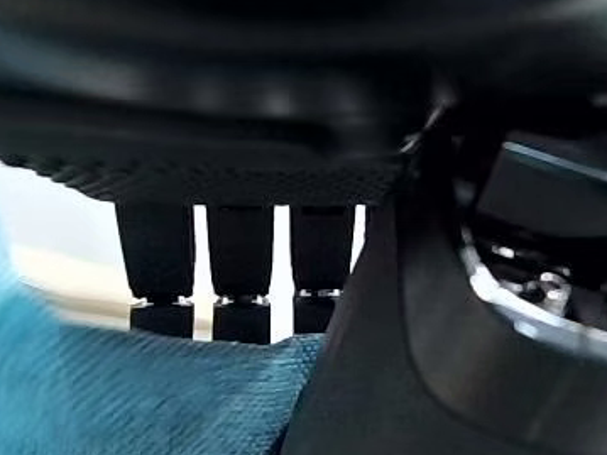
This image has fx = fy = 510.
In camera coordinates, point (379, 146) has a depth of 71 millimetres.
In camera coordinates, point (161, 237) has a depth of 128 millimetres.
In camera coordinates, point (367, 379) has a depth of 76 millimetres.
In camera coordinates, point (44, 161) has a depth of 72 millimetres.
